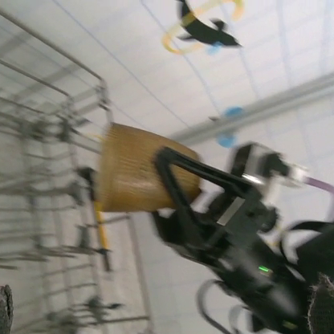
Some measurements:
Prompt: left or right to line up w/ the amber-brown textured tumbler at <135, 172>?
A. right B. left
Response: B

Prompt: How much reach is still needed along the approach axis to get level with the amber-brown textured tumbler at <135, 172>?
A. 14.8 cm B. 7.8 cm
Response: A

